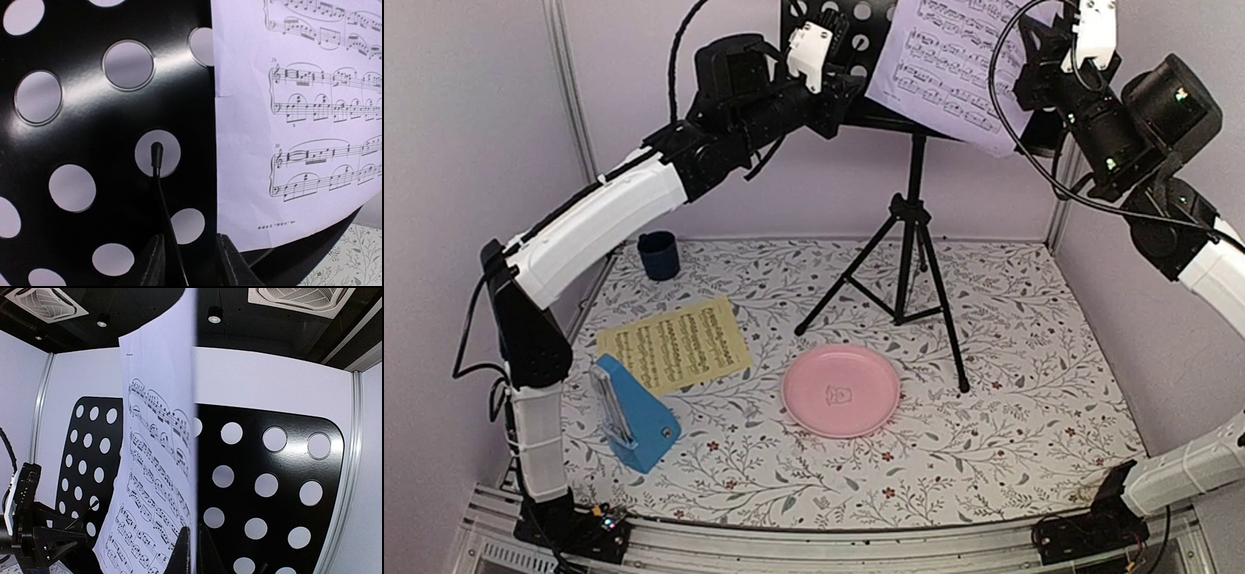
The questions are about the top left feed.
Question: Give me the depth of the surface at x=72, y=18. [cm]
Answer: Maybe 7.1 cm.

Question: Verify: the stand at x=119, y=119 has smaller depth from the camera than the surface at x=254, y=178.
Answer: yes

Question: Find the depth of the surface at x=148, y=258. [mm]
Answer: Maybe 69 mm.

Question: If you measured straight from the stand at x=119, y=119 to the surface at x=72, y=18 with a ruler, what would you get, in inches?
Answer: Roughly 2.1 in.

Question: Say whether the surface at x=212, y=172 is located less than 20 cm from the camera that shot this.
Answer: yes

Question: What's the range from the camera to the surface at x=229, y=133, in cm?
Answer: Around 10.5 cm.

